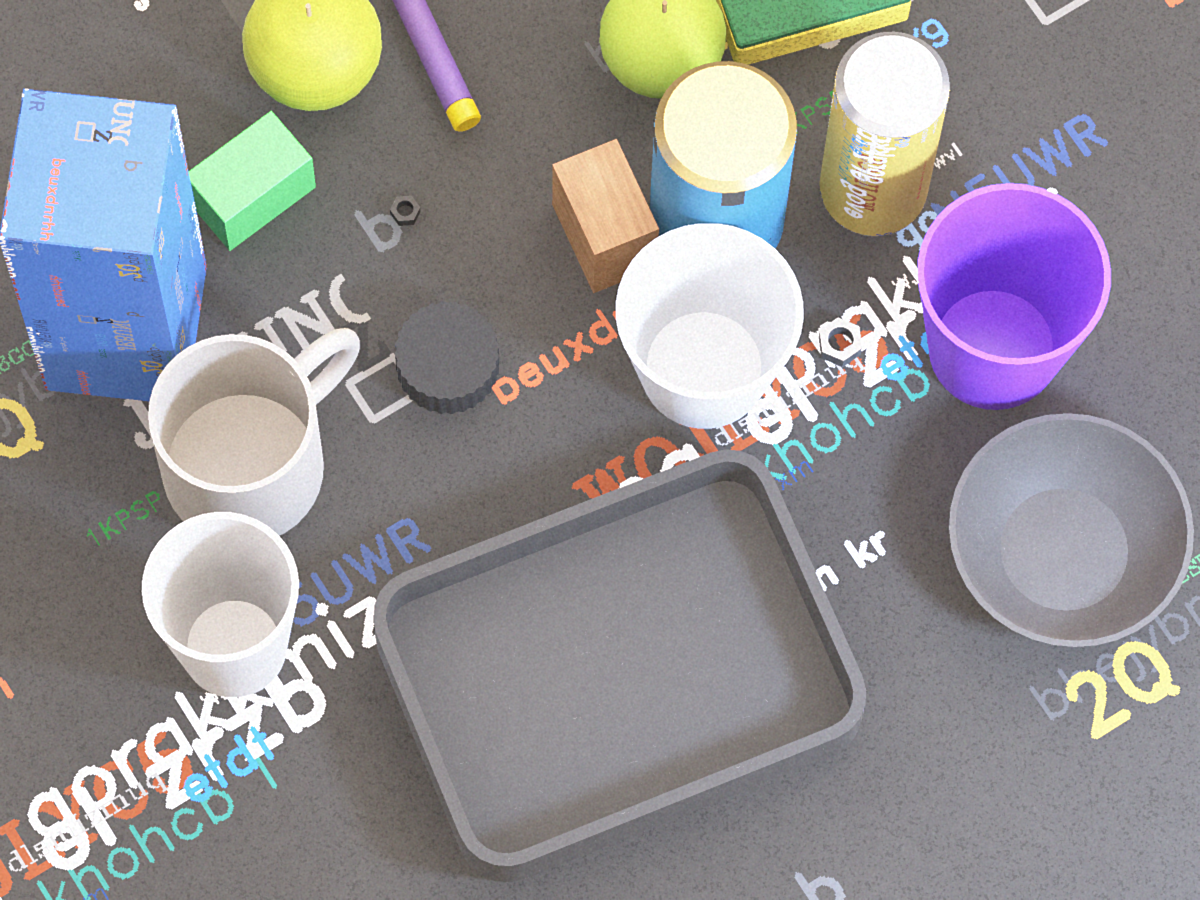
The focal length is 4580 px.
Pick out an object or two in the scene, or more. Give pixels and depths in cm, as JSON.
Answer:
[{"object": "mug", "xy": [245, 426], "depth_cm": 219.7}, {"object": "block", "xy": [251, 180], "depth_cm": 220.1}]

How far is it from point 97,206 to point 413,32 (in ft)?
0.94

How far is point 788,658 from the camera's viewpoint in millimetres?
2165

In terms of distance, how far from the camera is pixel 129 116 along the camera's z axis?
2034 millimetres

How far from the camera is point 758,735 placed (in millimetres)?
2152

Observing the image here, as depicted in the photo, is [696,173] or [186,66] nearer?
[696,173]

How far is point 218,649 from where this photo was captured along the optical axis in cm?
216.2

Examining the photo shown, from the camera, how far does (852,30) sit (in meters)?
2.26

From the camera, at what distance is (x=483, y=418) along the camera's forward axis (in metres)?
2.20

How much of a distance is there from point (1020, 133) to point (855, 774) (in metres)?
0.34

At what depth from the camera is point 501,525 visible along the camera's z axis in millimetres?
2187

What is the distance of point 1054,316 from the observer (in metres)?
2.21

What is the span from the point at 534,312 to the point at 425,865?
0.917 feet

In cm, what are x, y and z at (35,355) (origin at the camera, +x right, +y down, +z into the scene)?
(-26.6, -4.5, 215.9)

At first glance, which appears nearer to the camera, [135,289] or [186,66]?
[135,289]

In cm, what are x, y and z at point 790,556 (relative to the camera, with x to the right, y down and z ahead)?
(9.0, 5.0, 216.3)

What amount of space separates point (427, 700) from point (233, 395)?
0.18m
